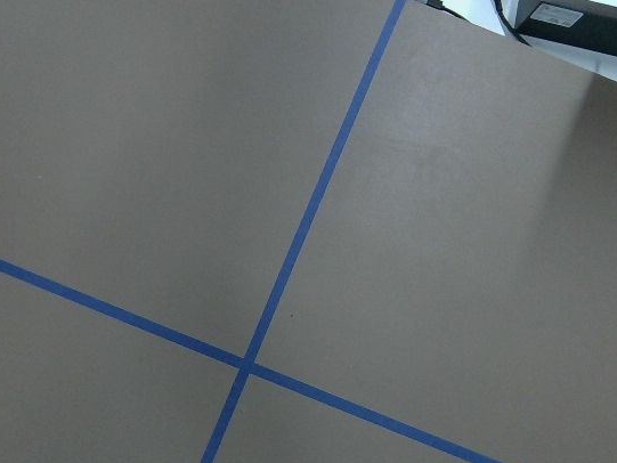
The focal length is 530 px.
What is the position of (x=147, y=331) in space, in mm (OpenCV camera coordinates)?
(-146, 91, 475)

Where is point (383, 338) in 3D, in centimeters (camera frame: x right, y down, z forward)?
(7.0, 9.9, 48.9)

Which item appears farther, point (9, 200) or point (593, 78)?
point (593, 78)

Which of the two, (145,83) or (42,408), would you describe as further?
(145,83)

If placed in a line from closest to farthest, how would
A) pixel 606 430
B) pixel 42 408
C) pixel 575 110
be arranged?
pixel 42 408
pixel 606 430
pixel 575 110

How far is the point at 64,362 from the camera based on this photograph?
0.466 m

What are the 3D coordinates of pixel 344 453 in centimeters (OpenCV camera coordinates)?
(3.3, 19.8, 47.1)

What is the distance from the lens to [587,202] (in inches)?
20.57

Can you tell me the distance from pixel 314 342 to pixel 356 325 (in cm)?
4.2

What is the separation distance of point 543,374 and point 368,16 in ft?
1.272

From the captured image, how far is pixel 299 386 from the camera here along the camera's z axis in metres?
0.477

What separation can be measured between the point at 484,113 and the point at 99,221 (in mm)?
387

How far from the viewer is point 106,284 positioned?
47.9cm

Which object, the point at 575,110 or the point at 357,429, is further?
the point at 575,110

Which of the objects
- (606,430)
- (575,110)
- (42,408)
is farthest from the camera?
(575,110)

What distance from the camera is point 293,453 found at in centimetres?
46.8

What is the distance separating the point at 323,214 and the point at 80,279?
232 millimetres

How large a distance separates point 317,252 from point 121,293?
7.24 inches

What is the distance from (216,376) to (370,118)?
28.6 cm

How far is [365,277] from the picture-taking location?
19.54 inches

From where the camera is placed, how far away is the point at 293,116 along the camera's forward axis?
0.516 m

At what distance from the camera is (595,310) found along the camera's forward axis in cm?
50.6

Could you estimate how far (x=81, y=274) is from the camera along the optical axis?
47.9cm
